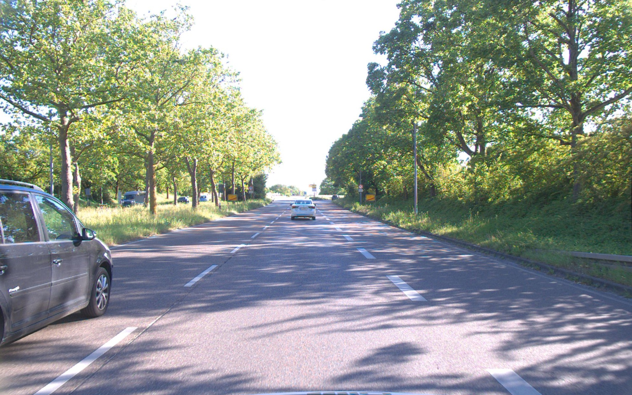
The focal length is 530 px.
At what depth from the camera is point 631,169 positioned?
1650 cm

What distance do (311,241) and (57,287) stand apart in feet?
50.5

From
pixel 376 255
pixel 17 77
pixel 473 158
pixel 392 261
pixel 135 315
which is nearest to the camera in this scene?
pixel 135 315

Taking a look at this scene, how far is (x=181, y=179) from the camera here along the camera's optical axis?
57.7 metres

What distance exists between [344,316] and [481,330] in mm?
1800

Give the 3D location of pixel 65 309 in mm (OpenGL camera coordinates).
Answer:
(-2786, -1193, -5784)

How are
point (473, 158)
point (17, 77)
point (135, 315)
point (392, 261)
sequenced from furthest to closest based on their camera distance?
point (473, 158)
point (17, 77)
point (392, 261)
point (135, 315)

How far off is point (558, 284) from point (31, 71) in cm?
1842

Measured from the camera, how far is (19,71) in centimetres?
2028

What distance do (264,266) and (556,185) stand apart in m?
14.3

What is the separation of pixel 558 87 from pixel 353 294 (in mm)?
13299

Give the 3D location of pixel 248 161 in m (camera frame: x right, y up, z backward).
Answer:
(-8.93, 3.84, -65.58)

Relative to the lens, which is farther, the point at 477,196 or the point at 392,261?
the point at 477,196

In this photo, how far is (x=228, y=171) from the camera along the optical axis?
73605mm

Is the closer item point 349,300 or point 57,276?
point 57,276

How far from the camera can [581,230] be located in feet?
52.8

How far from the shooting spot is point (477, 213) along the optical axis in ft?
92.8

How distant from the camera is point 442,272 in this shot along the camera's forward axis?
12.0 metres

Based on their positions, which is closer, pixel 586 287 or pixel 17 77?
pixel 586 287

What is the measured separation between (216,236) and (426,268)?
1243 cm

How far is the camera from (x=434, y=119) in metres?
25.8

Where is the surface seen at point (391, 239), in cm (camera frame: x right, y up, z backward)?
(291, -178, -2209)

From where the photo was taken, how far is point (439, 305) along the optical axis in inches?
323
